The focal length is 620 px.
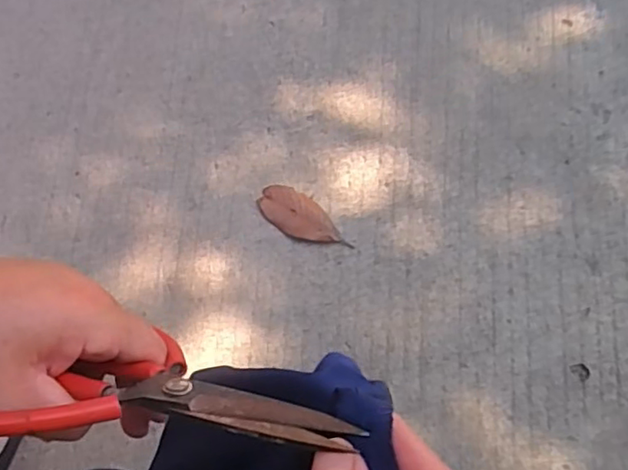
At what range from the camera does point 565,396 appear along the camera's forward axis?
2.517 ft

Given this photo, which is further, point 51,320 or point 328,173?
point 328,173

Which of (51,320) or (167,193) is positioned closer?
(51,320)

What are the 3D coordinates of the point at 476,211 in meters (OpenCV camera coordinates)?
(0.212, -0.029, 0.843)

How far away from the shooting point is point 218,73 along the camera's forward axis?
887mm

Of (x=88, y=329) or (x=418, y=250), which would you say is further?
(x=418, y=250)

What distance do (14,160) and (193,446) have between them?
0.58 metres

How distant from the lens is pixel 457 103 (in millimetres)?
893

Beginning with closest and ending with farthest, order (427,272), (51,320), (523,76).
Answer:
(51,320) → (427,272) → (523,76)

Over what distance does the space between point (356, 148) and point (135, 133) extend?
30.3 centimetres

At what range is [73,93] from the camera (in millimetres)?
858

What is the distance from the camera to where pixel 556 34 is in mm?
950

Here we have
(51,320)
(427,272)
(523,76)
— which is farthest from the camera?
(523,76)

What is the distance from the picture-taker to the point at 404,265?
2.646 ft

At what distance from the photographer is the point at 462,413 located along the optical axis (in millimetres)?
751

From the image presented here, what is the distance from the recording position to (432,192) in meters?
0.85

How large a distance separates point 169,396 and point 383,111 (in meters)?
0.70

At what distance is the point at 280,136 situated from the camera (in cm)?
86.0

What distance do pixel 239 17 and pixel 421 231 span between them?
16.14 inches

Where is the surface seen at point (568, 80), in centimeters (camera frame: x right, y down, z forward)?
(35.5, -21.4, 92.7)

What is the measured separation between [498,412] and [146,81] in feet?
2.10

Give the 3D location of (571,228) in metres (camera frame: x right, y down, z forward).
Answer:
(0.335, -0.006, 0.849)

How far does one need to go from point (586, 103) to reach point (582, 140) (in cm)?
5.9
